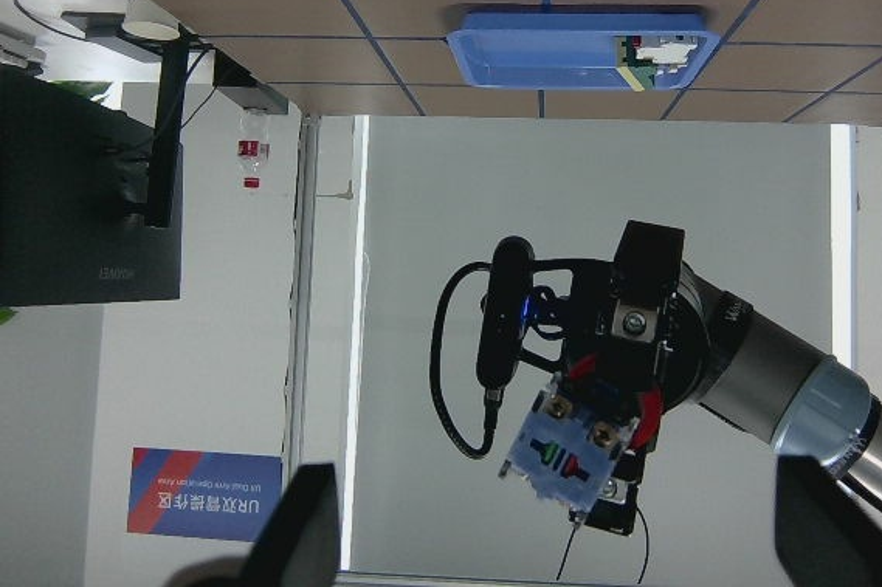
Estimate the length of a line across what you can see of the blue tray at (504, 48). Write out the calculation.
True size ≈ 33.5 cm
Opposite edges: (451, 50), (712, 52)
Apparent size = √((712 − 451)² + (52 − 50)²) = 261 px
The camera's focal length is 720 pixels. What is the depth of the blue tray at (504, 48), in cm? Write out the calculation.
Depth = focal length × true size / apparent size = 720 × 33.5 / 261 = 92.4 cm
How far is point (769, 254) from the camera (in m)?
2.436
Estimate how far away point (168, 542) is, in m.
2.564
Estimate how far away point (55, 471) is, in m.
2.598
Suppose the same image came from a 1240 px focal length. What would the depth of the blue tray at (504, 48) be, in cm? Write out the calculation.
Depth = focal length × true size / apparent size = 1240 × 33.5 / 261 = 159.2 cm
